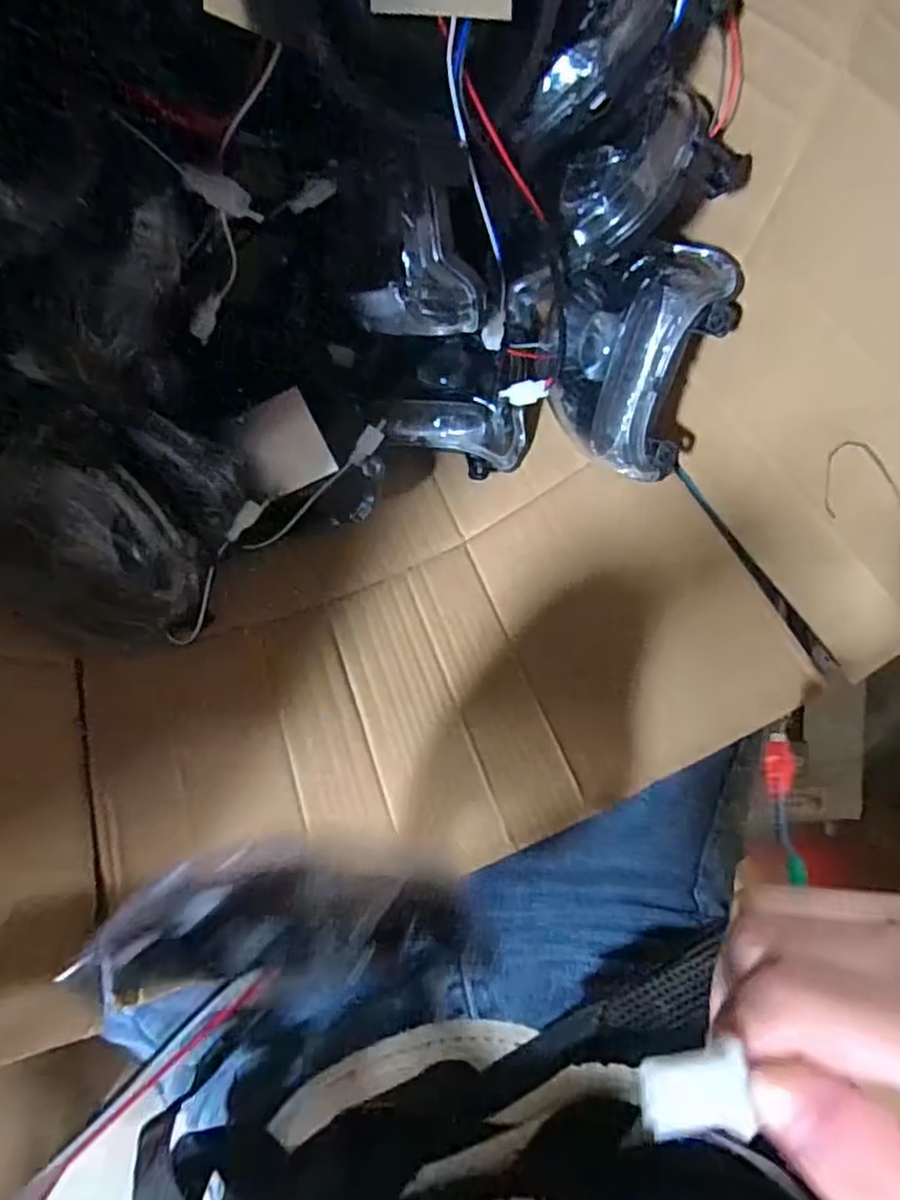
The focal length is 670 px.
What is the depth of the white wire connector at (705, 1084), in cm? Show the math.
Opposite edges: (638, 1088), (751, 1088)
Physical span: about 2.2 cm
Span in the image = 751 - 638 = 113 px
Depth = focal length * physical span / span in the image = 670 * 2.2 / 113 = 13.0 cm
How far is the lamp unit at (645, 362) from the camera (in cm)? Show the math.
Opposite edges: (714, 246), (616, 472)
Physical span: about 15.0 cm
Span in the image = sqrt((714 - 616)^2 + (472 - 246)^2) = 246 px
Depth = focal length * physical span / span in the image = 670 * 15.0 / 246 = 40.9 cm
